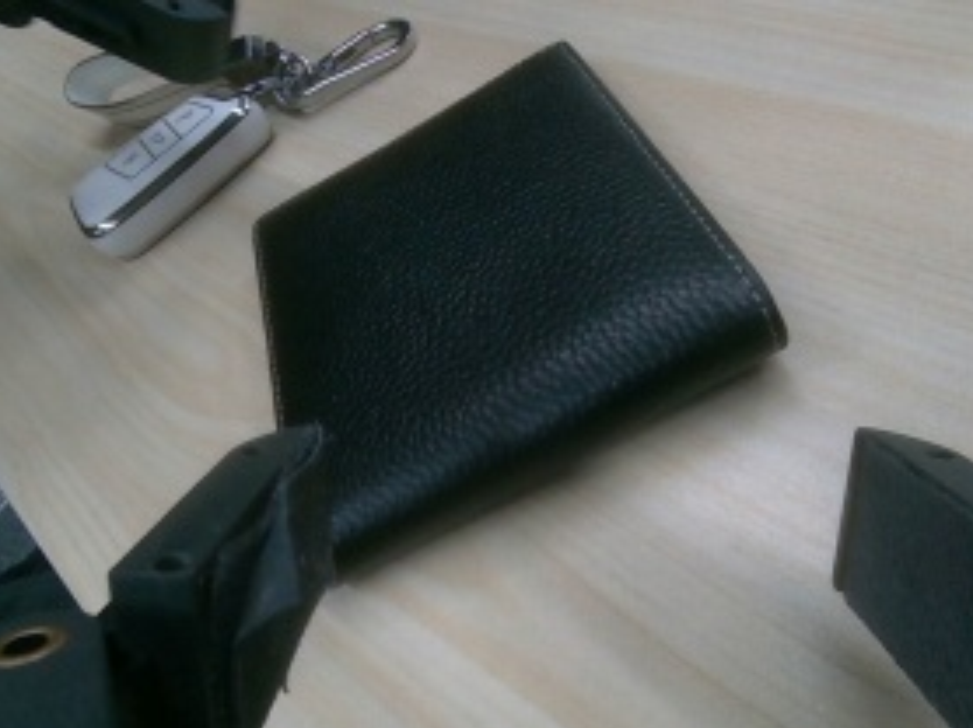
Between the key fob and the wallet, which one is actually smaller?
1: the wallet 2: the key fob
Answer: 2
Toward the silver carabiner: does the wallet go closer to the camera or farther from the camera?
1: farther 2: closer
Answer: 1
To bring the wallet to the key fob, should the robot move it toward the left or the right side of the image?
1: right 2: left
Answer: 2
